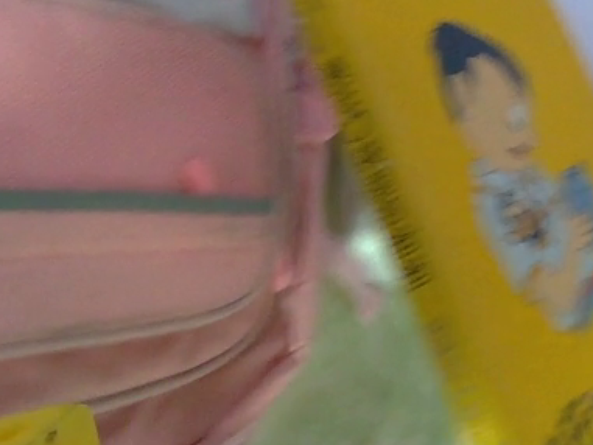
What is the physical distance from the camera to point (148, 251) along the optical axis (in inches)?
10.48

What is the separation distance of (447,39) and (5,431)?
15.2 cm

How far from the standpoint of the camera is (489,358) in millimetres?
144

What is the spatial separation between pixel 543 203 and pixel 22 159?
0.19m

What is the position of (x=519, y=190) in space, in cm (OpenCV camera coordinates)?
(6.6, -0.9, 17.6)

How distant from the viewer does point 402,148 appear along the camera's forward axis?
151 millimetres

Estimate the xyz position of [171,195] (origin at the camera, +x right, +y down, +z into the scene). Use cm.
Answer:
(-5.5, -1.2, 28.0)

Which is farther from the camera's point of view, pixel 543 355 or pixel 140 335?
pixel 140 335

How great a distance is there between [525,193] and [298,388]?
255mm

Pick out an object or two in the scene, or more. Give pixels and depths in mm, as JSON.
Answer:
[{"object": "bag", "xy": [53, 147], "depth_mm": 252}, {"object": "book", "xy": [520, 224], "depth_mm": 171}]

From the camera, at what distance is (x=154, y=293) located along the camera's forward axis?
26.4 centimetres

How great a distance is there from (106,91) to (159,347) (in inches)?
4.50

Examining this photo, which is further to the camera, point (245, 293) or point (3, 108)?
point (245, 293)

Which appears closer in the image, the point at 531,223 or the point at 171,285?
the point at 531,223

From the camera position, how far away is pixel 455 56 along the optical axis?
180 mm

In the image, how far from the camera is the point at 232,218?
0.983 feet

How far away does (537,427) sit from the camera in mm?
146

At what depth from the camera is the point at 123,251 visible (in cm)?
25.9
